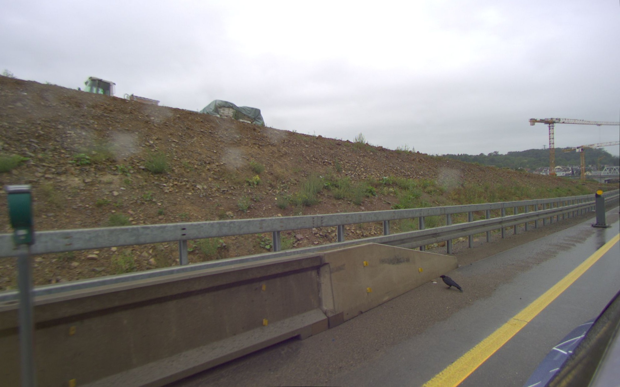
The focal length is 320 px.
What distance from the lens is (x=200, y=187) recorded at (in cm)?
948

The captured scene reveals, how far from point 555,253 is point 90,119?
1345cm

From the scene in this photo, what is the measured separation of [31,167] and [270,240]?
5.84m

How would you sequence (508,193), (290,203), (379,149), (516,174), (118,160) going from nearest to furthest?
(118,160) → (290,203) → (379,149) → (508,193) → (516,174)

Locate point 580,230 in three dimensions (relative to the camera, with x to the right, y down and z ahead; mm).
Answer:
(10112, 1425, 11803)

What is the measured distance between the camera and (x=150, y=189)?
8.13 meters

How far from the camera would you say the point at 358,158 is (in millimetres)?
18226

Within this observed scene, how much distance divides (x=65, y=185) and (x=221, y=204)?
3.58 m

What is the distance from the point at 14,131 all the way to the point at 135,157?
282 cm

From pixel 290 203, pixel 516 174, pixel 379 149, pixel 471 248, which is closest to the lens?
pixel 471 248

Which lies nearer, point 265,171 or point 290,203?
point 290,203

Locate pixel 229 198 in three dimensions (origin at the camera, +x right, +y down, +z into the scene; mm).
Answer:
(-2263, 244, 9537)

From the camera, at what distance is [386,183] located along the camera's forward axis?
54.7 feet

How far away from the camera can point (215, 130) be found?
45.4ft

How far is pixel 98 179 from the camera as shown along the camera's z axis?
798cm

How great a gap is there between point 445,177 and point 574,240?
14061 millimetres

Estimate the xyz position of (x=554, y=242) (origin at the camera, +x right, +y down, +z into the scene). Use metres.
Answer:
(7.05, 1.45, 9.08)

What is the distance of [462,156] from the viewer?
3123 cm

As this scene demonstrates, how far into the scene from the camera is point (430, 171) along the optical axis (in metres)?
22.9

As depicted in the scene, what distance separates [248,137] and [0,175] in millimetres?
8954

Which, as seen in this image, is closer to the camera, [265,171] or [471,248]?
[471,248]

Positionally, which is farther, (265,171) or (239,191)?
(265,171)

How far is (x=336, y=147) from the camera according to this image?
1846 centimetres
